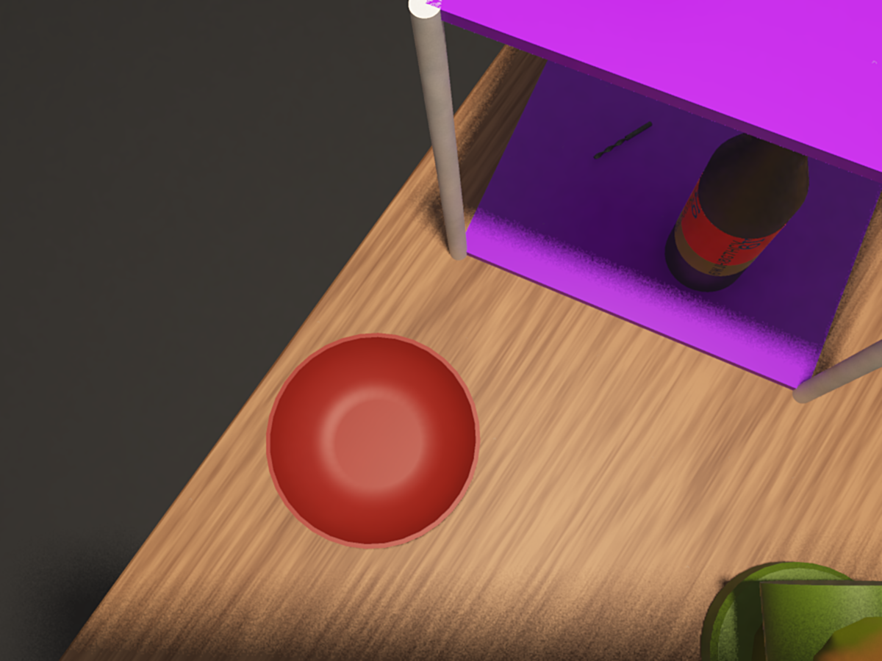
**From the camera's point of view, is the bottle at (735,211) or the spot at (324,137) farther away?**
The spot at (324,137).

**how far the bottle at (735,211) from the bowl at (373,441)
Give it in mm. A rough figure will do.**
298mm.

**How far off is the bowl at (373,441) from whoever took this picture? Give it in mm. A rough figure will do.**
646mm.

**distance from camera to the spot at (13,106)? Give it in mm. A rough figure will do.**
1685mm.

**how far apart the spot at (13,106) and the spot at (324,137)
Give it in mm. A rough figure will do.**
608mm.

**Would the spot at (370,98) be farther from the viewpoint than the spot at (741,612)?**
Yes.

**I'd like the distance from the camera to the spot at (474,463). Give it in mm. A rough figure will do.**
607mm.

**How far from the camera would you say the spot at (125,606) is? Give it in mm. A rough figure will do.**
633mm.

